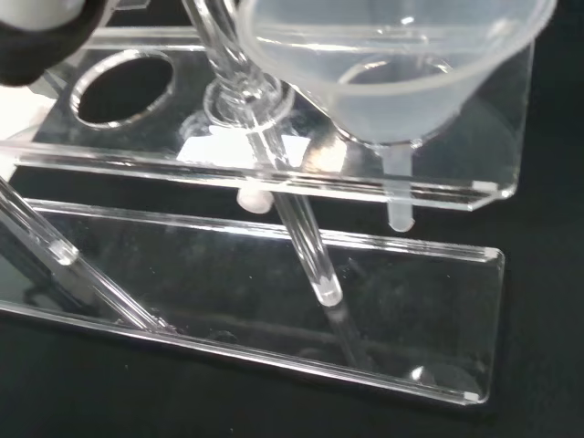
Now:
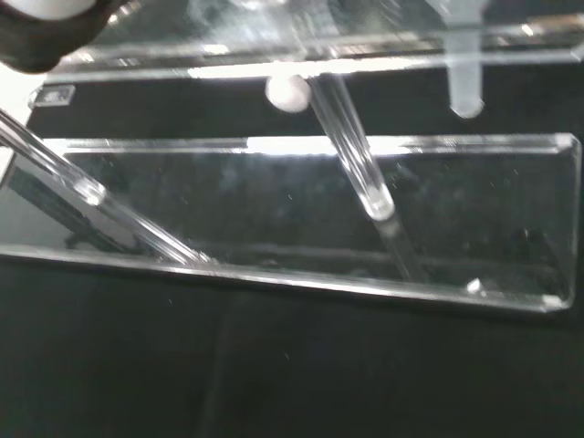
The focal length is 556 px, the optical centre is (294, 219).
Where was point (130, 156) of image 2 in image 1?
[106, 222]
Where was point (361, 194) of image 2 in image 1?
[313, 282]
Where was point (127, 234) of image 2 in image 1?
[91, 295]
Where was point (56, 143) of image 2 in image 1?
[36, 203]
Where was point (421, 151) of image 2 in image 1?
[370, 247]
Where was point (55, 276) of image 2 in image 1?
[16, 330]
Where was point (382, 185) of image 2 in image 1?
[333, 276]
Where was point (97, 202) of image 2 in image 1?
[68, 263]
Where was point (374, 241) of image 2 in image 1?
[323, 323]
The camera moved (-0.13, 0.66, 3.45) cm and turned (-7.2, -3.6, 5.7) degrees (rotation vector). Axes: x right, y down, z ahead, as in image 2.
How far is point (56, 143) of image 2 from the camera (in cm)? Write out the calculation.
Same point in image 1: (36, 203)
Lens distortion: small
Corrected for the turn = (36, 203) rotated by (7.2, 3.6, -5.7) degrees = (72, 158)
Parallax in x = 72 − 56 = 16 px
Pixels from centre = 72 − 294 = -222 px
Depth = (focal length × move right − pixels from centre × move ahead) ÷ parallax = (556 × (-0.13) − (-222) × 3.45) ÷ 16 = (-72.28 − (-765.9)) ÷ 16 = 693.62 ÷ 16 = 43.4 cm
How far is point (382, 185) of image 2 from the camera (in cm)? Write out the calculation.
Same point in image 1: (333, 276)
Lens distortion: small
Corrected for the turn = (333, 276) rotated by (7.2, 3.6, -5.7) degrees = (370, 200)
Parallax in y = 200 − 185 = 15 px
Pixels from centre = 200 − 219 = -19 px
Depth = (focal length × move down − pixels from centre × move ahead) ÷ parallax = (556 × 0.66 − (-19) × 3.45) ÷ 15 = (366.96 − (-65.55)) ÷ 15 = 432.51 ÷ 15 = 28.8 cm
